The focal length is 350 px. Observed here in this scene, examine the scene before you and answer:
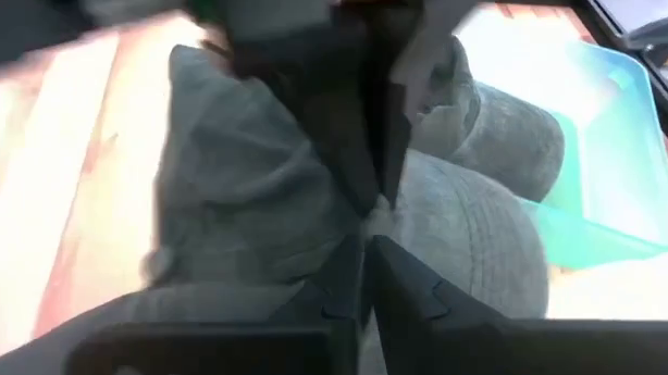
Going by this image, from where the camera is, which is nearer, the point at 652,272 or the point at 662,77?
the point at 652,272

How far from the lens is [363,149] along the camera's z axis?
0.369ft

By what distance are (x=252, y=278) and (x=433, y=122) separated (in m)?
0.158

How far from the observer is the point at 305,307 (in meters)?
0.062

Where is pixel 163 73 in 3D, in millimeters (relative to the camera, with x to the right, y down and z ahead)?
(-151, -101, 313)

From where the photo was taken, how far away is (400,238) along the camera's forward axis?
12.4cm

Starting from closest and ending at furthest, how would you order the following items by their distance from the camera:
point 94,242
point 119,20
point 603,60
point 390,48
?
point 119,20 → point 390,48 → point 94,242 → point 603,60

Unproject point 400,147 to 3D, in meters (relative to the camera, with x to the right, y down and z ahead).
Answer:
(0.022, -0.013, 0.117)

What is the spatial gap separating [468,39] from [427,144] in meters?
0.224

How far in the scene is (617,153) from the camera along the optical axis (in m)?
0.292

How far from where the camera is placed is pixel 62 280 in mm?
214

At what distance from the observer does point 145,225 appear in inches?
9.40

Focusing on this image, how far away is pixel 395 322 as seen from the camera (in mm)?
78

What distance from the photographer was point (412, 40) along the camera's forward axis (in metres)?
0.092

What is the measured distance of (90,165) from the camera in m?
0.257

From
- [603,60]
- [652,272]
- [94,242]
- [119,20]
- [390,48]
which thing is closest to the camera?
[119,20]

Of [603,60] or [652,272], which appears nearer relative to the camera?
[652,272]

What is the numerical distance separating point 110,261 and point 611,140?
0.402m

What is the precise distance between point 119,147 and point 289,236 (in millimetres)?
210

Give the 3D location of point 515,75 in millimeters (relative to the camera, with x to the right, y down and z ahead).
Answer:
(189, -117, 364)

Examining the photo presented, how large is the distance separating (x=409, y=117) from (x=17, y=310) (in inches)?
9.64

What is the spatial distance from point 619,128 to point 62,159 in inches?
17.52

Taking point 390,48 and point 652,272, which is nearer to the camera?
point 390,48
